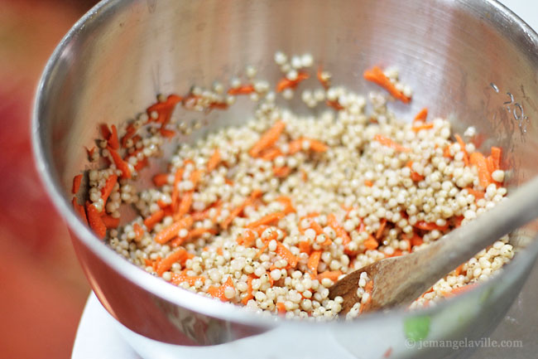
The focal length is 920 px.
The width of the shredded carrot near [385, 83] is 5 millimeters.
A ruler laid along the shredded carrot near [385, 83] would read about 23 millimeters.
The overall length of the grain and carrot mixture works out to 179 millimeters.
